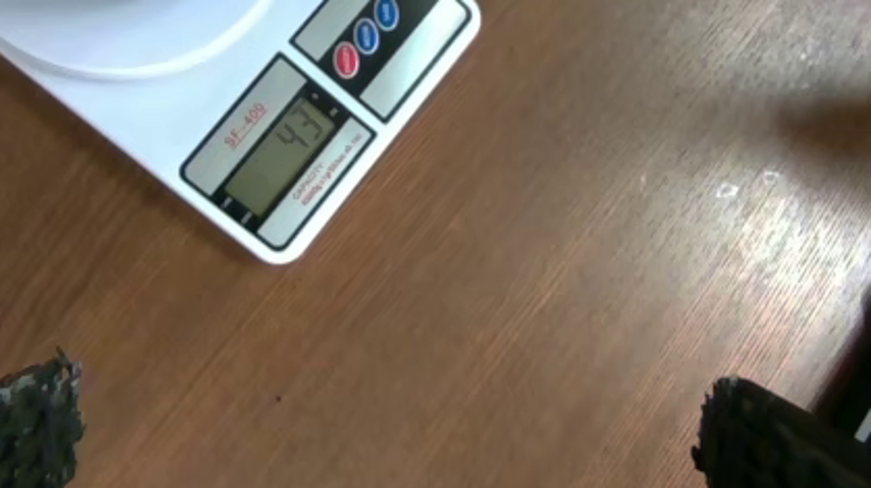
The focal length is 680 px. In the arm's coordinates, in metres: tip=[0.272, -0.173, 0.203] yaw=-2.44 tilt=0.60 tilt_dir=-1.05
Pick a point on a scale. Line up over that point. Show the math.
Scale: pixel (256, 75)
Going straight down, the gripper lands at: (342, 309)
Offset right in the picture ≈ -0.039 m
Offset up in the picture ≈ 0.100 m
Picture right, in the arm's axes = (cos(yaw), sin(yaw)) = (cos(-2.44), sin(-2.44)) = (-0.764, -0.645)
Picture up, in the arm's axes = (-sin(yaw), cos(yaw)) = (0.645, -0.764)
Move = offset right × picture right + offset up × picture up = -0.039 × (-0.764, -0.645) + 0.100 × (0.645, -0.764) = (0.094, -0.051) m
New position = tip + move = (0.272, -0.173) + (0.094, -0.051) = (0.366, -0.224) m
Length of the move = √(0.094² + (-0.051)²) = 0.107 m
Already lined up (within 0.02 m)? 0.107 ≥ 0.02, so no
